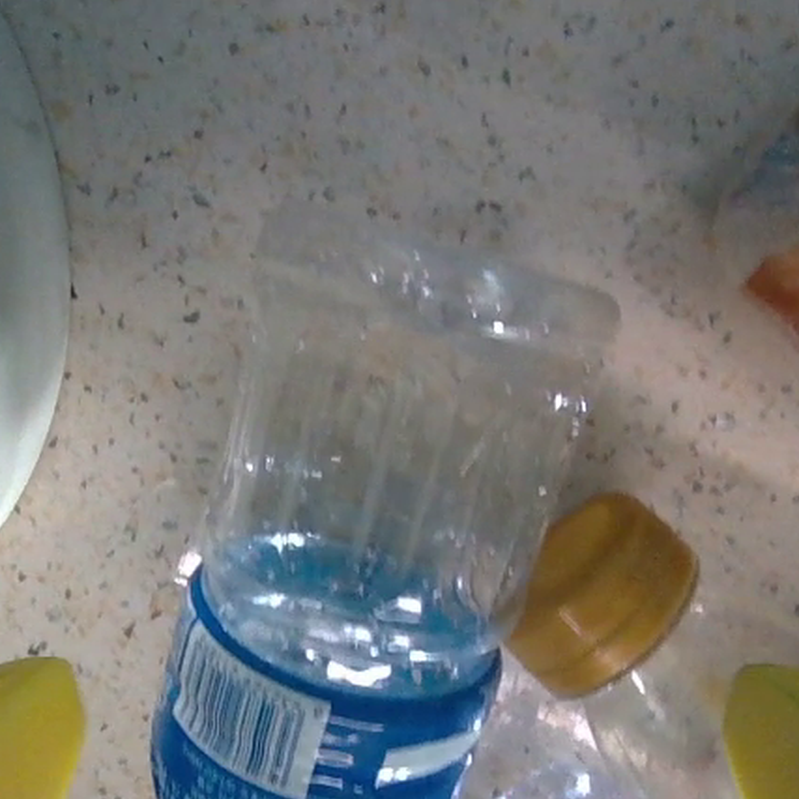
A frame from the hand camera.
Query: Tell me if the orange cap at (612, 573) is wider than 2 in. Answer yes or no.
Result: no
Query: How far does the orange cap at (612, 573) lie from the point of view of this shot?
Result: About 13.1 cm.
